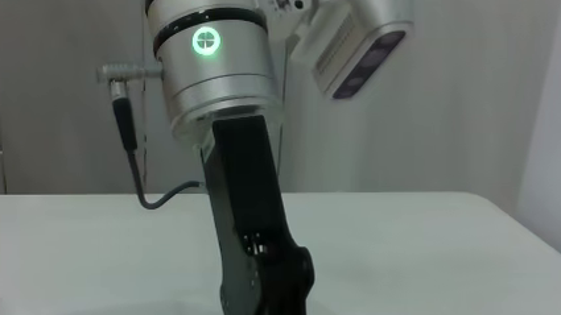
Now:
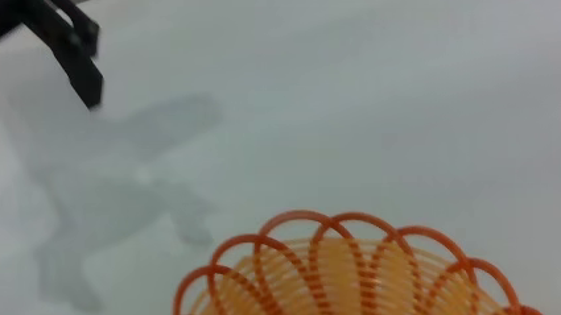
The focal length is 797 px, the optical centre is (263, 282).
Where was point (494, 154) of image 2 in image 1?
out of view
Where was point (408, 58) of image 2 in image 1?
[419, 284]
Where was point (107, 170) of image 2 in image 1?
[136, 301]
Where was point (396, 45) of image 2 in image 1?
[410, 272]
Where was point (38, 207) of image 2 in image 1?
out of view
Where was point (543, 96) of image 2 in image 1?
out of view
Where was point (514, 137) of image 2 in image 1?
out of view
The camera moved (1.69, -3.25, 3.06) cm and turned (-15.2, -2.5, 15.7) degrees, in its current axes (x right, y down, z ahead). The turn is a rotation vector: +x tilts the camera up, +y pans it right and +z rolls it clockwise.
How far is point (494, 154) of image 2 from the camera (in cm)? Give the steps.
In image 1: out of view, so can't triangulate
Estimated depth ≈ 37.1 cm
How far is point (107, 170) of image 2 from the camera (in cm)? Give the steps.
In image 1: (136, 301)
Lens distortion: small
Without the rotation = (136, 301) rotated by (15.2, 2.5, -15.7) degrees = (149, 119)
Shift in y = 119 - 170 = -51 px
Pixels from centre = 119 - 282 = -163 px
Depth = (focal length × move down - pixels from centre × move ahead) / shift = (797 × (-3.25) - (-163) × 3.06) / (-51) = (-2590.25 - (-498.78)) / (-51) = -2091.47 / (-51) = 41.0 cm
